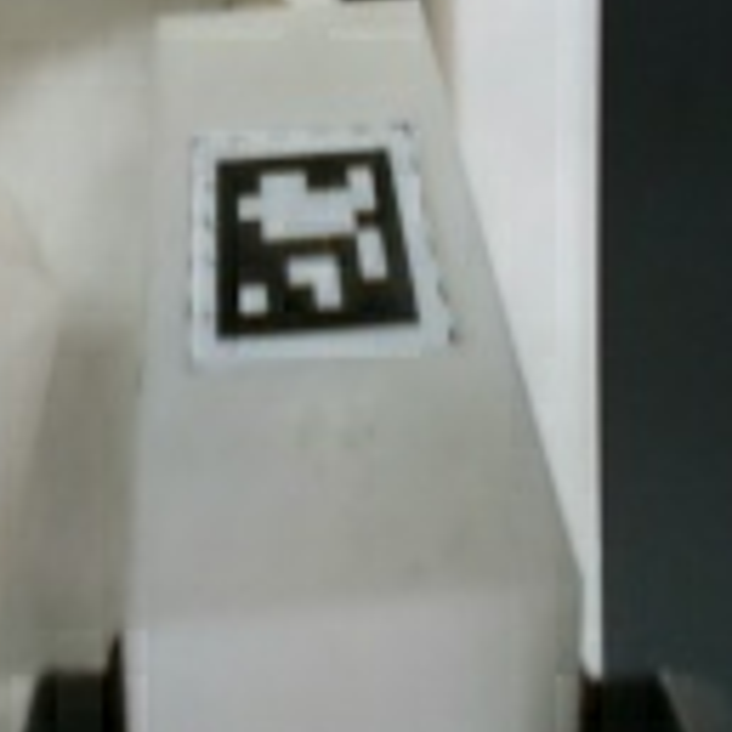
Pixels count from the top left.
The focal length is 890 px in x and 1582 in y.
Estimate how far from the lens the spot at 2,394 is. 0.116 meters.
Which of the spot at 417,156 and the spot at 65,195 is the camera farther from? The spot at 65,195.
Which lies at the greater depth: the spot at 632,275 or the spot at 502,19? The spot at 632,275.
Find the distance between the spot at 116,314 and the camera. 0.154 meters.
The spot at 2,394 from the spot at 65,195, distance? 0.036 meters.
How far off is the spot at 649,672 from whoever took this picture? 0.190 meters.
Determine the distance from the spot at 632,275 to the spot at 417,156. 0.086 meters.
